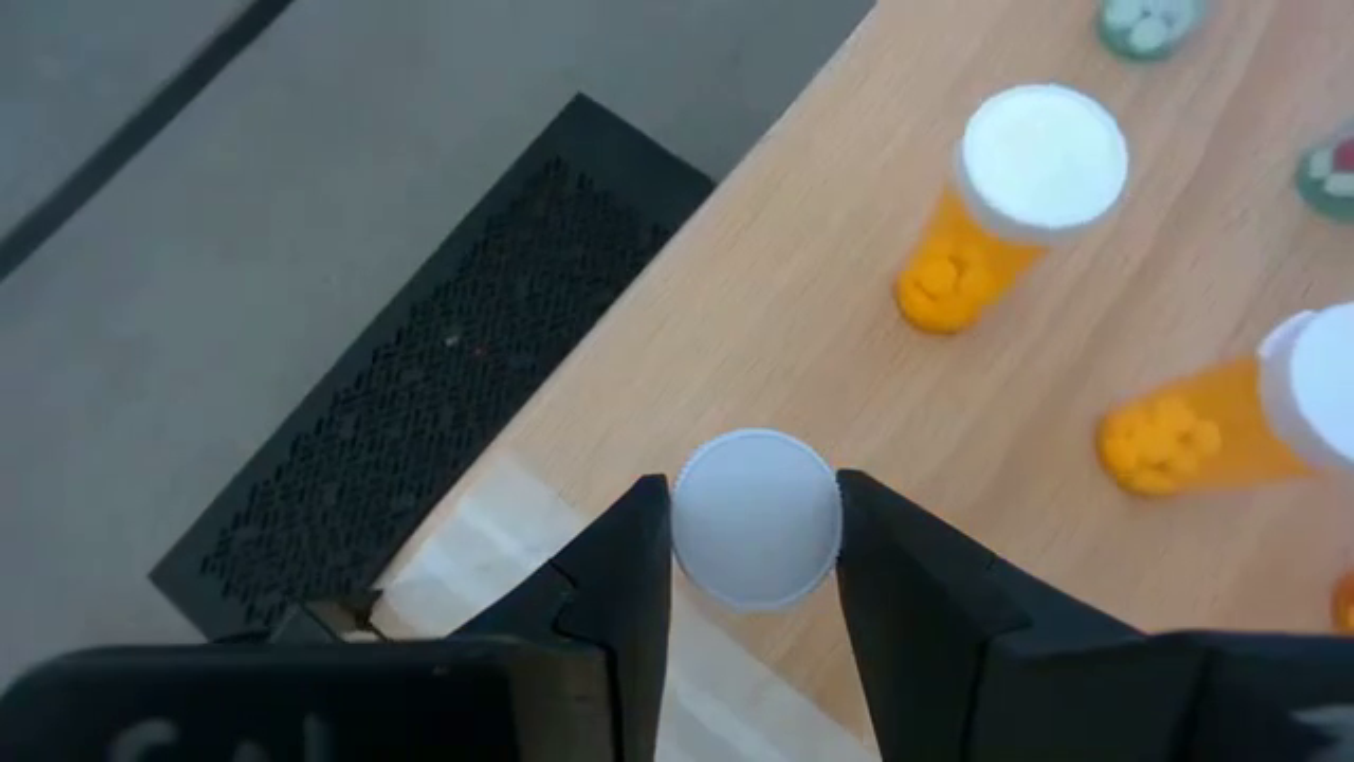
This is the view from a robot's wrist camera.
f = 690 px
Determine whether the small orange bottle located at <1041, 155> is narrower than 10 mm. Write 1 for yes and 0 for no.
0

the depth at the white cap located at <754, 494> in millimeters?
102

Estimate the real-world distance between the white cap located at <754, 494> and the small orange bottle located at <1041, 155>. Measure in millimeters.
71

